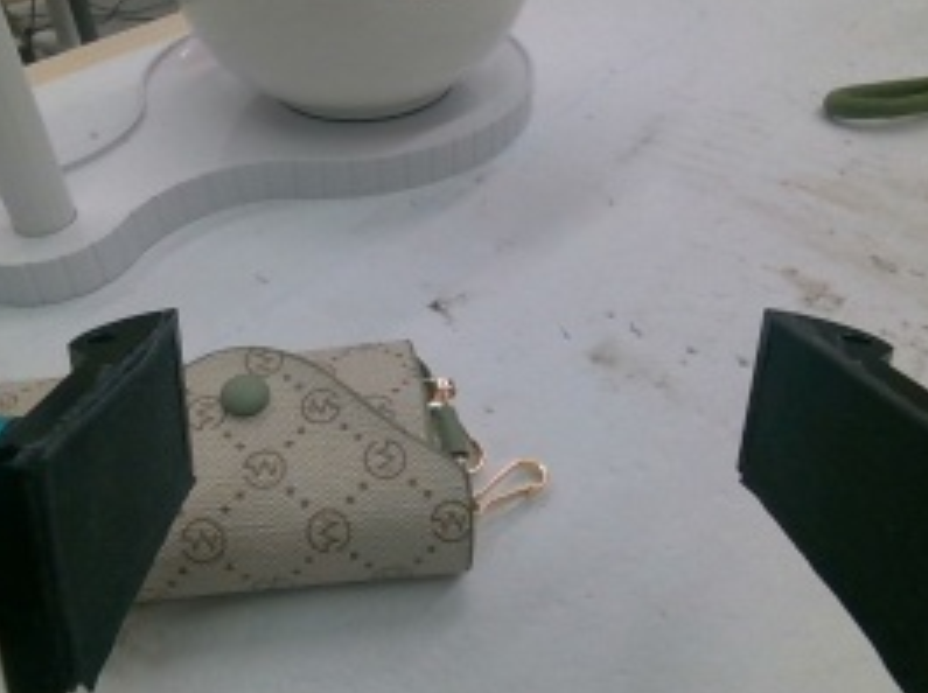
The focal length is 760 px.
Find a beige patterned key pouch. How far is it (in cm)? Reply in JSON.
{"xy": [334, 498], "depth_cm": 15.1}
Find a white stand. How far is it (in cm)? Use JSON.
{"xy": [215, 152], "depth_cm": 28.0}
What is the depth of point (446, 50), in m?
0.27
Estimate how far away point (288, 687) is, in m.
0.15
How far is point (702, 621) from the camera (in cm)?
15.8
